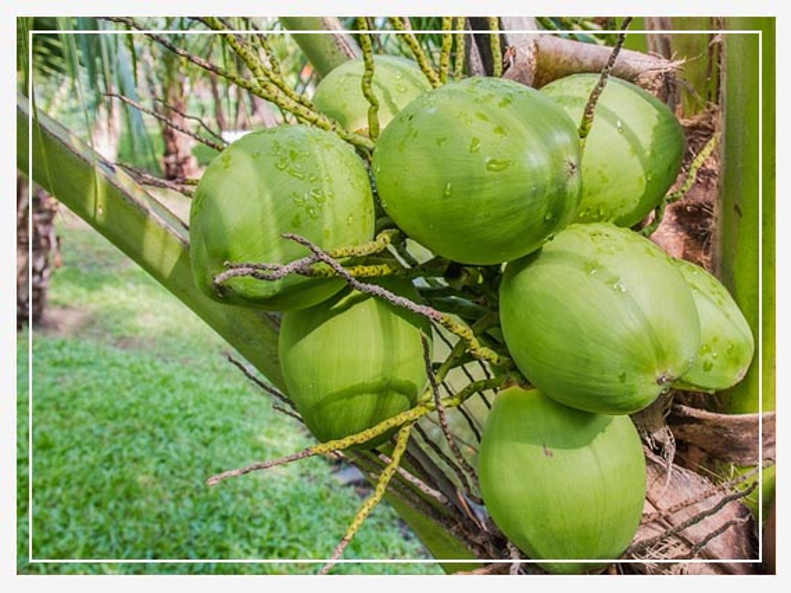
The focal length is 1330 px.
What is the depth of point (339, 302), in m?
1.416
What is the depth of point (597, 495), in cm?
140.2
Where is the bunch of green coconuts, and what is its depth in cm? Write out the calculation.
Position in the image: (498, 222)
Edges: (261, 131), (719, 389)
Size in the image = sqrt((719 - 261)**2 + (389 - 131)**2) = 526 px
Actual size ~ 54.0 cm
Distance from the camera = focal length * actual size / size in the image = 1330 * 54.0 / 526 = 136.5 cm
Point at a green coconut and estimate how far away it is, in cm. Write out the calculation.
Position in the image: (479, 170)
Edges: (373, 172), (579, 167)
Size in the image = sqrt((579 - 373)**2 + (172 - 167)**2) = 206 px
Actual size ~ 20.4 cm
Distance from the camera = focal length * actual size / size in the image = 1330 * 20.4 / 206 = 131.7 cm
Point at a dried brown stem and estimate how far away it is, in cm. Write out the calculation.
Position in the image: (584, 59)
Edges: (509, 54), (675, 71)
Size in the image = sqrt((675 - 509)**2 + (71 - 54)**2) = 167 px
Actual size ~ 20.0 cm
Distance from the camera = focal length * actual size / size in the image = 1330 * 20.0 / 167 = 159.3 cm
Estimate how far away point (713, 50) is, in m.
1.705
